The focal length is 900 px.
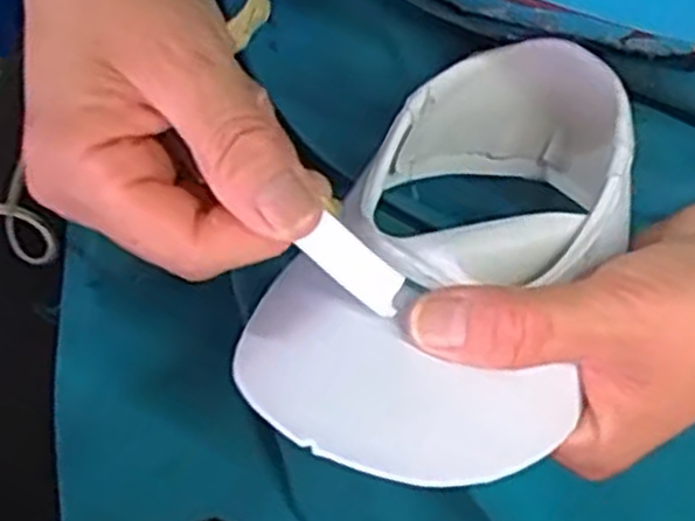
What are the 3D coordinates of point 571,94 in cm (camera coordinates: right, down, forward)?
(7.6, -5.6, 30.3)

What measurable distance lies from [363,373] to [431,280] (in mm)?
35

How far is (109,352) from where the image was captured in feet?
1.317

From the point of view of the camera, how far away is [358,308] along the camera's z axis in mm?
249

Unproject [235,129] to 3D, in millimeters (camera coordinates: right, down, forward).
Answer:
(-28, -33, 230)

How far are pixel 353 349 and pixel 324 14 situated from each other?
0.499 feet

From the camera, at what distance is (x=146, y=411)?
0.416 metres

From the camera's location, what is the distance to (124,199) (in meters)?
0.233

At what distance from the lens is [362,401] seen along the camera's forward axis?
234 millimetres

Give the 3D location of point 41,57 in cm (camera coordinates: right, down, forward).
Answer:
(-7.9, -5.3, 23.9)

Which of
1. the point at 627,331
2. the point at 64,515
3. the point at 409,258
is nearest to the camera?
the point at 627,331

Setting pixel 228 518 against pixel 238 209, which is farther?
pixel 228 518

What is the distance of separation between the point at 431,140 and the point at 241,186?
0.109 metres

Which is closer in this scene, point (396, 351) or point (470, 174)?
point (396, 351)

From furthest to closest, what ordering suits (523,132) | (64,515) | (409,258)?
(64,515), (523,132), (409,258)

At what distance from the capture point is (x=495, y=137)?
0.331m

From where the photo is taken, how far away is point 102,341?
1.315ft

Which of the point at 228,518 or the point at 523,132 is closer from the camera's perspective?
the point at 523,132

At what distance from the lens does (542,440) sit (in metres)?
0.244

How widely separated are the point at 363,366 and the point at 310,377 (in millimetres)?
14

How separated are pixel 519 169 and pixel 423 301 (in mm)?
118

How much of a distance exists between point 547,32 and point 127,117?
0.474 feet

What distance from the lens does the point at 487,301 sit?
23.3 cm
